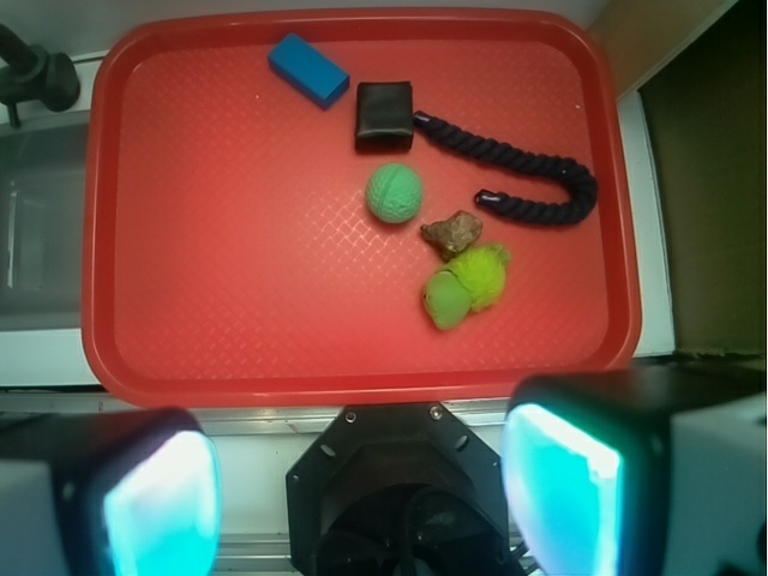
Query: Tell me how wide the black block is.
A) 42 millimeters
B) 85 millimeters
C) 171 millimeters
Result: A
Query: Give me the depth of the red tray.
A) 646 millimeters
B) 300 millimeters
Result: B
